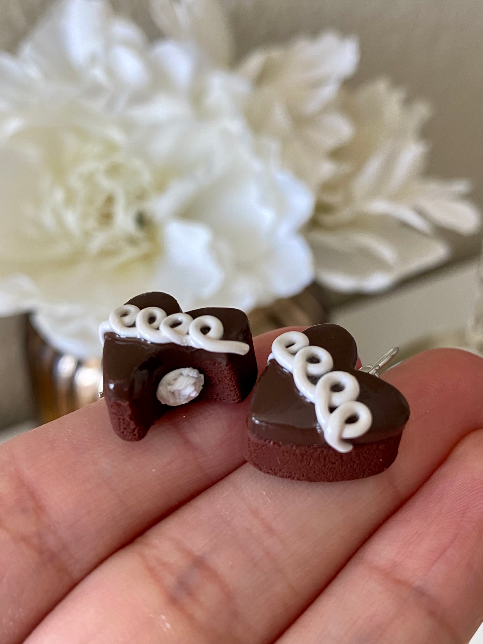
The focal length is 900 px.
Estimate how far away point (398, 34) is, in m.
0.13
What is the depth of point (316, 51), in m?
0.10
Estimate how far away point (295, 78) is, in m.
0.10
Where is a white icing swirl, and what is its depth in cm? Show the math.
Position in the image: (171, 328)
Opposite edges: (103, 322), (248, 345)
Size in pixels = √((248 - 103)² + (345 - 322)²) = 147 px
True size ≈ 1.5 cm
Depth = focal length × true size / size in pixels = 900 × 1.5 / 147 = 9.2 cm
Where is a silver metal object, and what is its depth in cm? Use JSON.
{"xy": [380, 362], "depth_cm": 9.9}
